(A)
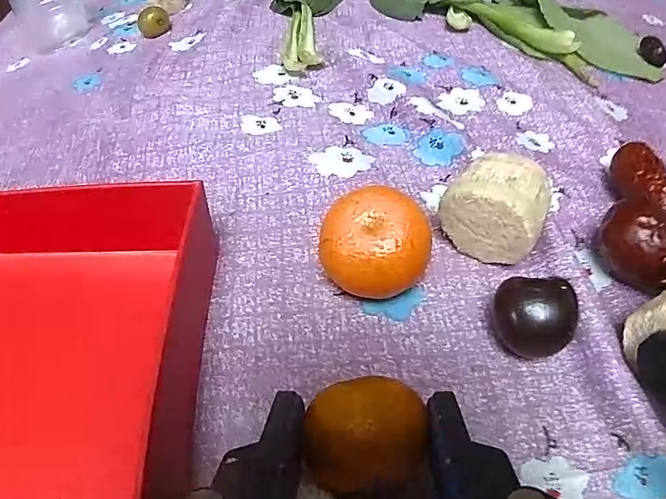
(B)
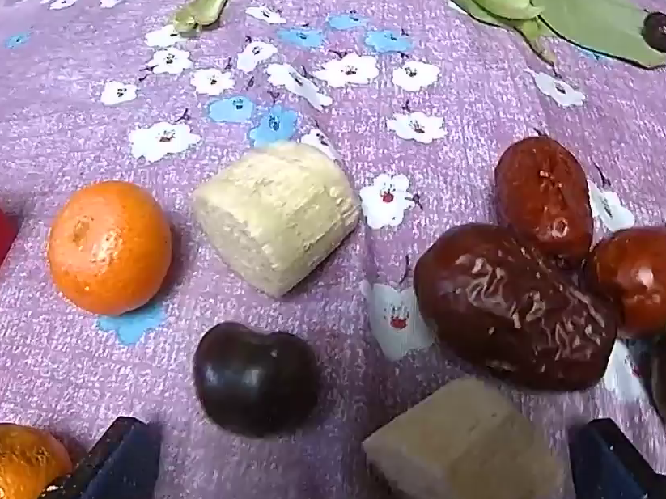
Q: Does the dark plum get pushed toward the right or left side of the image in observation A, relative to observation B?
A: Right.
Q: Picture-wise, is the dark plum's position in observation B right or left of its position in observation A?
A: Left.
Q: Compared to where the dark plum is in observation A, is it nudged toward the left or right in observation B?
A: Left.
